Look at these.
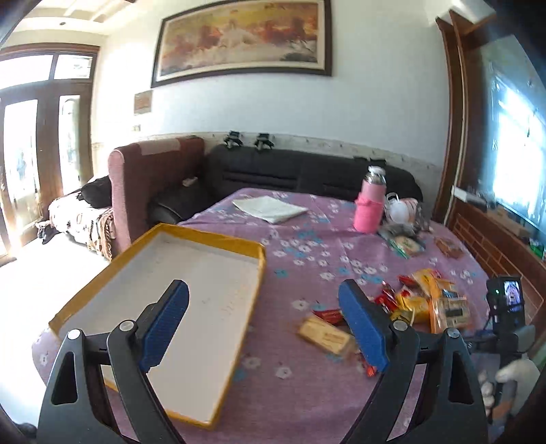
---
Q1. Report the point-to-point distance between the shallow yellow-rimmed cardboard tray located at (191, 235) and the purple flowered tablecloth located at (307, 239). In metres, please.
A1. about 0.26m

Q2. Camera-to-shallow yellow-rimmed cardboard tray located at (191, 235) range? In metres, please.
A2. about 0.41m

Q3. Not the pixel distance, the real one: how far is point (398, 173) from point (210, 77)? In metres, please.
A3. about 1.92m

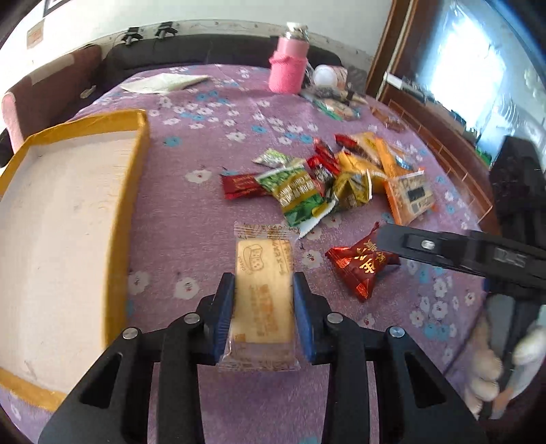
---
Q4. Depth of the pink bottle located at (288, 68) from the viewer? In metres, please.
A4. about 0.37m

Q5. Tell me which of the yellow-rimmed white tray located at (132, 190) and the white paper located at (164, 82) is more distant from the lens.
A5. the white paper

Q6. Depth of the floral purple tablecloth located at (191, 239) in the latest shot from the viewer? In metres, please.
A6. about 0.17m

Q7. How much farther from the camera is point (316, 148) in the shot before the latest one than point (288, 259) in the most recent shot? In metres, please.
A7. 1.58m

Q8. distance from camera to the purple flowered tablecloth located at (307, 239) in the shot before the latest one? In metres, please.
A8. about 0.49m

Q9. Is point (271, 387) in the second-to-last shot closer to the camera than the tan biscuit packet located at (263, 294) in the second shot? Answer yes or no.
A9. no

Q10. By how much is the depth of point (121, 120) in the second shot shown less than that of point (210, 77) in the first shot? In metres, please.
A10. 1.42m

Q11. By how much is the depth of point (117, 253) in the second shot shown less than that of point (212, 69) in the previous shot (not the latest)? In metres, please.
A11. 1.48m

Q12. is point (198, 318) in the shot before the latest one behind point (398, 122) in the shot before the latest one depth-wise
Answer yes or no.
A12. no

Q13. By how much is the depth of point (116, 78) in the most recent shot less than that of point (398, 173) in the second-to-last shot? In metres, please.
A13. 0.50m

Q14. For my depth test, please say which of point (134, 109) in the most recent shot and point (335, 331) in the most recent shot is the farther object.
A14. point (134, 109) in the most recent shot

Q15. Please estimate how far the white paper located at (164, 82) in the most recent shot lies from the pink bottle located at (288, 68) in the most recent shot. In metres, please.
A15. about 0.31m

